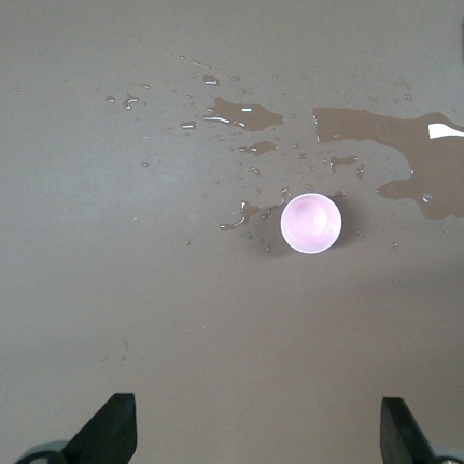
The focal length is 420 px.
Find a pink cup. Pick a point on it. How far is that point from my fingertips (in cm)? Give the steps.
Where the fingertips would meet: pixel (259, 420), depth ≈ 16.4 cm
Pink cup: pixel (311, 220), depth ≈ 57.2 cm
Ahead = object depth - fingertip depth = 57.2 - 16.4 = 40.8 cm
Right of the fingertips ≈ 4.6 cm
Down from the fingertips ≈ -12.1 cm
Total distance = √(ahead² + right² + down²) = √(40.8² + 4.6² + (-12.1)²) = 42.8 cm
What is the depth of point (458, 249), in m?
0.62
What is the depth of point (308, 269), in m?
0.63
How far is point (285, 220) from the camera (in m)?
0.56
